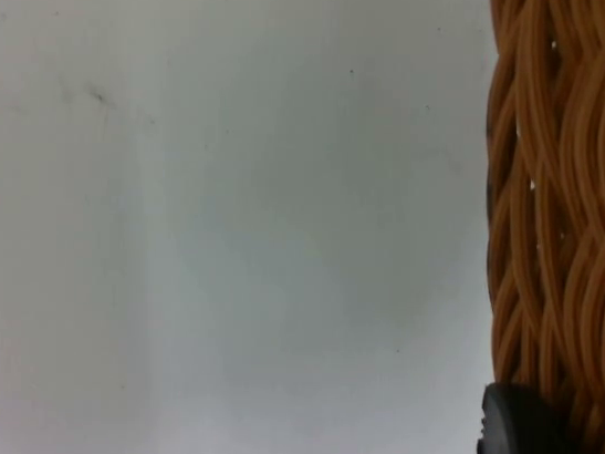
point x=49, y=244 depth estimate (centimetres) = 21.9
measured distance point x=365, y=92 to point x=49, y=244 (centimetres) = 13.3
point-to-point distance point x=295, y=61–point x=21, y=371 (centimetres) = 14.4
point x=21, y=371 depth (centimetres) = 21.6
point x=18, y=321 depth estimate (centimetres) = 21.5
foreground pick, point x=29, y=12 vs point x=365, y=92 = point x=29, y=12
